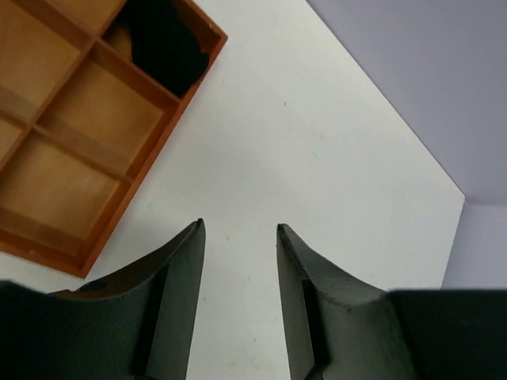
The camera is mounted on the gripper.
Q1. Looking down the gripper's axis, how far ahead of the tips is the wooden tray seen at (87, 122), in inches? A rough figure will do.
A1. 6 inches.

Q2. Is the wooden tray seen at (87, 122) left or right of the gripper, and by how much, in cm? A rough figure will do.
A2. Left 15 centimeters.

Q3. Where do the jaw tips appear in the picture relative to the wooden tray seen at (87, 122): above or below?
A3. Below.

